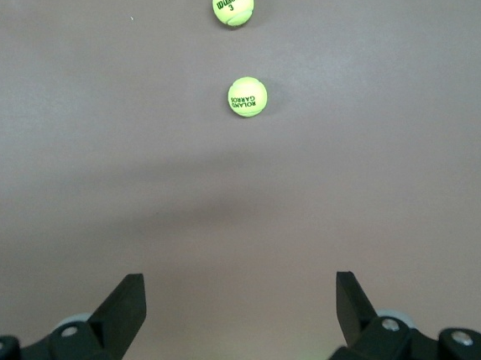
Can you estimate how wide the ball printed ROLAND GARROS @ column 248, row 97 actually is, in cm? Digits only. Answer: 6.7
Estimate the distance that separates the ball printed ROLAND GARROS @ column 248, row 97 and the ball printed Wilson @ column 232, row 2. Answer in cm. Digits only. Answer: 15.2
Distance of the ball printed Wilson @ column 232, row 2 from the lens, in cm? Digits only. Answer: 51.8
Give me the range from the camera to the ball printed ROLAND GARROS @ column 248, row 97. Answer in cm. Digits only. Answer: 54.4
